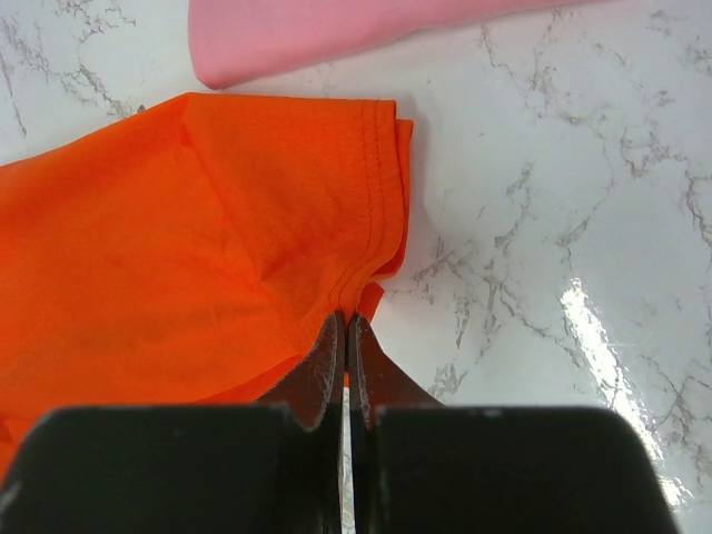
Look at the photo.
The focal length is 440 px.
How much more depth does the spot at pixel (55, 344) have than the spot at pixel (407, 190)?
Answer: 3.3 inches
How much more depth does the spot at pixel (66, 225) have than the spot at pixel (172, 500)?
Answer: 10.5 inches
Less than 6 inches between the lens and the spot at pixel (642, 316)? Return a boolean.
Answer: false
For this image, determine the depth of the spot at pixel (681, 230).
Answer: 7.0 inches
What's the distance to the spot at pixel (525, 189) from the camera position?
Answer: 7.8 inches
